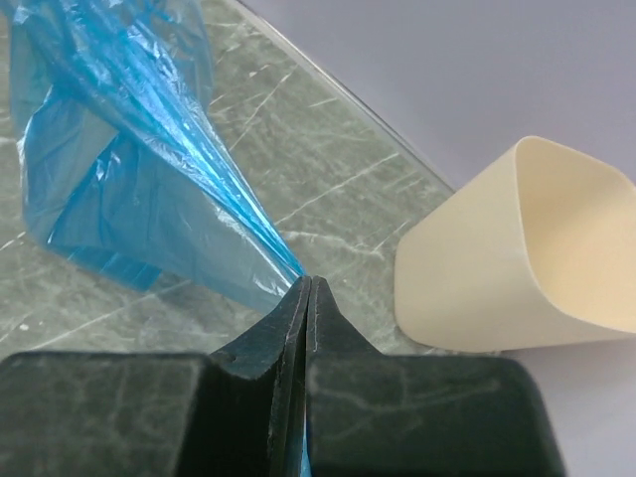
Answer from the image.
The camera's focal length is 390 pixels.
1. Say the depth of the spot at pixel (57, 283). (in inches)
I'd estimate 17.3 inches.
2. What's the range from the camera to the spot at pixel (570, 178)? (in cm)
48.2 centimeters from the camera.
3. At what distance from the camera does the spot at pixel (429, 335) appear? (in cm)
Close to 52.2 centimeters.
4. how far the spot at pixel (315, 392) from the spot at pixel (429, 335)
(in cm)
About 52.3 centimeters, straight-line.
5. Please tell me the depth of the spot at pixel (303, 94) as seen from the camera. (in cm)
It's about 68.4 centimeters away.
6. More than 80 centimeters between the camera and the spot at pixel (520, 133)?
No
